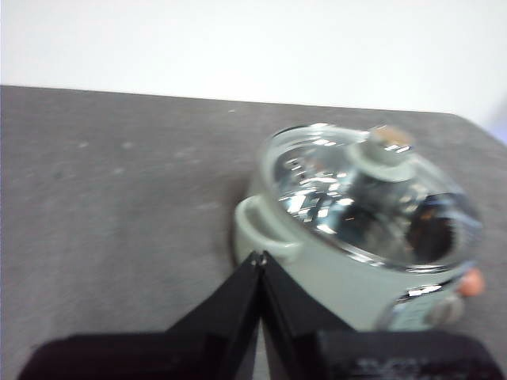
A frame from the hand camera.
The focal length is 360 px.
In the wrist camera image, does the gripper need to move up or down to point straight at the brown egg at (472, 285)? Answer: Down.
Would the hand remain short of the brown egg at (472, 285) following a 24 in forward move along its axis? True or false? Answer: False.
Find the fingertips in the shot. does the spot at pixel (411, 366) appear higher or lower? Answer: Lower.
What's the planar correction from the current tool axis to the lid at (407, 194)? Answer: Right 7.3 in, down 3.6 in.
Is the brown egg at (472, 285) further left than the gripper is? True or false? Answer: False.
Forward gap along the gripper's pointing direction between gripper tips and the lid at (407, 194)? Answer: 12.0 in.
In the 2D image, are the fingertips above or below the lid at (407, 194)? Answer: Below.
